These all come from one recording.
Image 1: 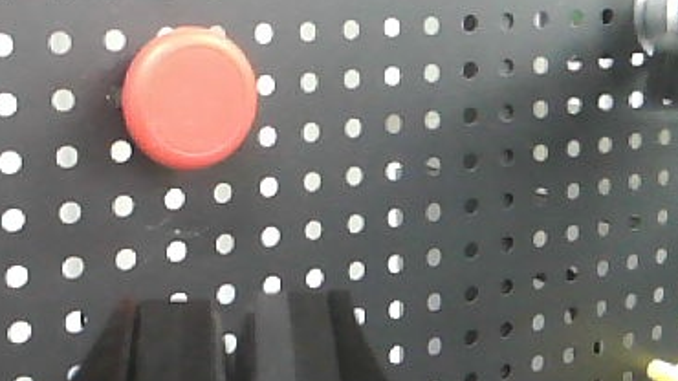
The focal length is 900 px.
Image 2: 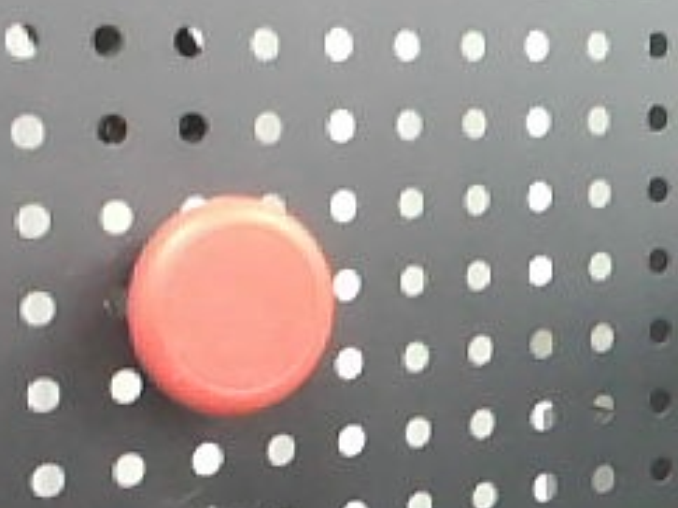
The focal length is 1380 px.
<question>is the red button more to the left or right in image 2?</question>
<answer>left</answer>
